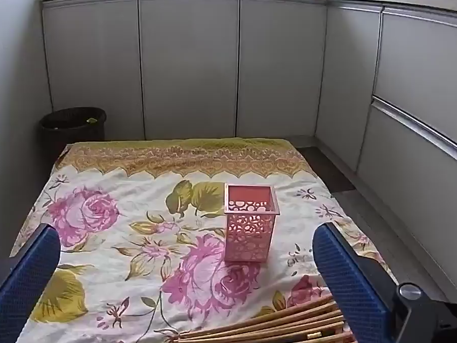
- what is distance of the pink lattice holder to the camera
- 434 millimetres.
- In the real world, how wide is the pink lattice holder?
- 69 millimetres.
- What's the length of the vector from the floral cloth near x=141, y=272 to the pink lattice holder near x=251, y=238?
- 171 millimetres.
- What depth does the camera see the floral cloth near x=141, y=272 at?
- 436 millimetres.
